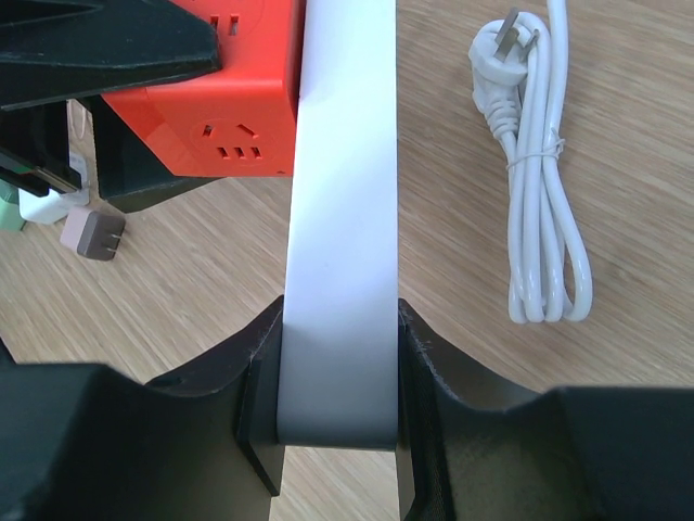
Distance of the white bar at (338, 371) from the gripper fingertips?
=> 4.3 cm
